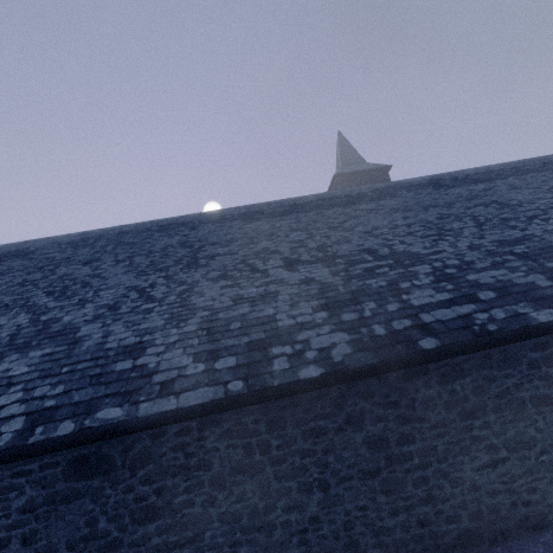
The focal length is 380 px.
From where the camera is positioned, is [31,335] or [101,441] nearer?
[101,441]

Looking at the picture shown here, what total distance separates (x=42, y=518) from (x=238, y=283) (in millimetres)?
5126

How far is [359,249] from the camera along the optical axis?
9697mm

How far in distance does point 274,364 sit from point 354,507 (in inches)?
93.0

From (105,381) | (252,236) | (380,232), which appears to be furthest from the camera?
(252,236)

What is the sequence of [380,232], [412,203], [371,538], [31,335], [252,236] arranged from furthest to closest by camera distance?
1. [412,203]
2. [252,236]
3. [380,232]
4. [31,335]
5. [371,538]

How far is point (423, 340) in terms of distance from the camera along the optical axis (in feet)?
20.5

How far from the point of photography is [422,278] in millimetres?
7928

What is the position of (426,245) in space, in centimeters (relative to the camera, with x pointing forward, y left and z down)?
(941, -383, -79)

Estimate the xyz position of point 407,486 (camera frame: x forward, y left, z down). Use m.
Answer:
(5.66, -1.97, 3.12)

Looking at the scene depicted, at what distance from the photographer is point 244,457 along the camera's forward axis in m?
5.69

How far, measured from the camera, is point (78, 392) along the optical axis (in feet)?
20.7

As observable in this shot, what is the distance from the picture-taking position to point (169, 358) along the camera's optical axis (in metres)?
6.74

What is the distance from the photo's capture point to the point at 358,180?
86.5 ft

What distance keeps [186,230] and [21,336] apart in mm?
5907

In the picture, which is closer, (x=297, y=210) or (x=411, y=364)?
(x=411, y=364)

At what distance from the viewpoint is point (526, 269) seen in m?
7.76

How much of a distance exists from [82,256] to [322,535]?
9829mm

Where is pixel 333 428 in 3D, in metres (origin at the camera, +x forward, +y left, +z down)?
(5.84, -0.88, 2.31)

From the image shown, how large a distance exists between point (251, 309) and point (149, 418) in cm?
285

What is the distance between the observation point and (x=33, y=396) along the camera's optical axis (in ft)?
20.9

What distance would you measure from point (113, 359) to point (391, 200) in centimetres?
1024

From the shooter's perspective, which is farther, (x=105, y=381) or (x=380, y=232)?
(x=380, y=232)
